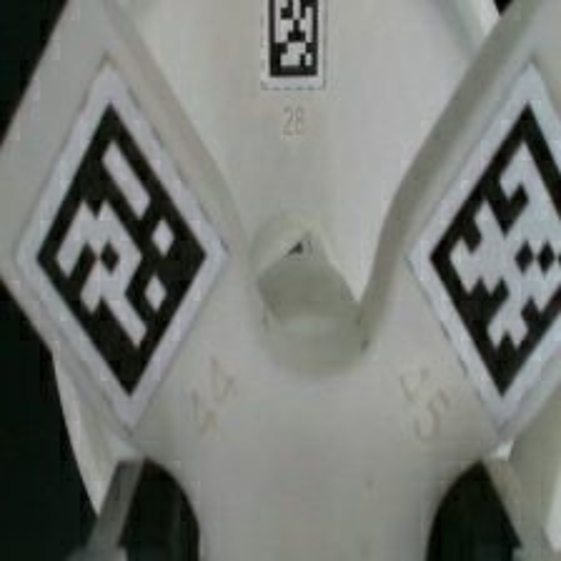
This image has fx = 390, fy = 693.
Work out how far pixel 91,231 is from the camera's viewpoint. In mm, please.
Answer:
52 millimeters
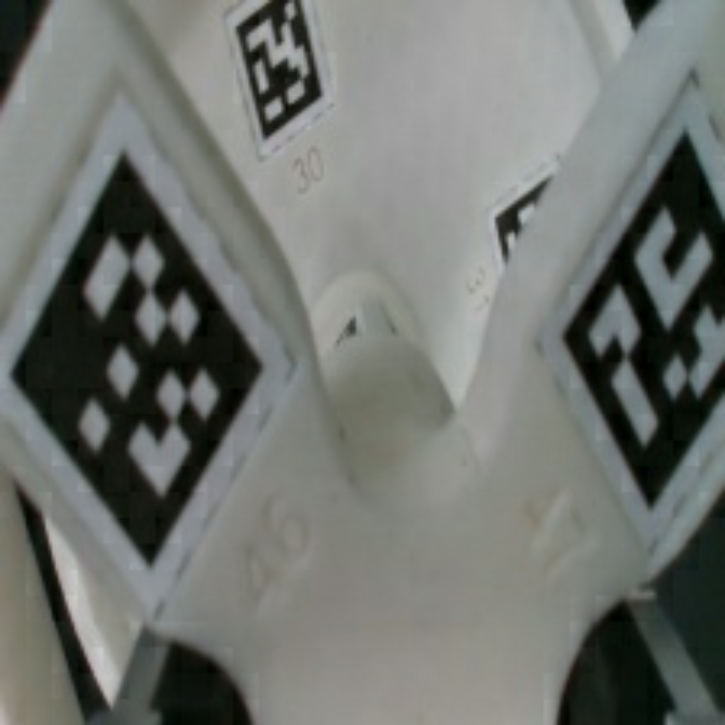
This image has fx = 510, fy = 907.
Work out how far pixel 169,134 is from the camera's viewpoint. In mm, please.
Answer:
42 millimeters
